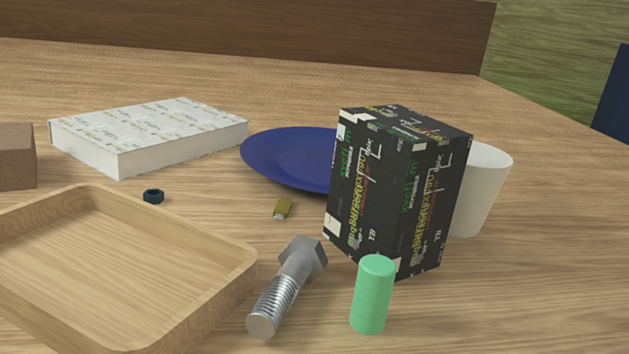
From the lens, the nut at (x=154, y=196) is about 43 cm away.
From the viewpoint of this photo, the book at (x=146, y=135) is 50 cm away.
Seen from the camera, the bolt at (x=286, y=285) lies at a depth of 30 cm.
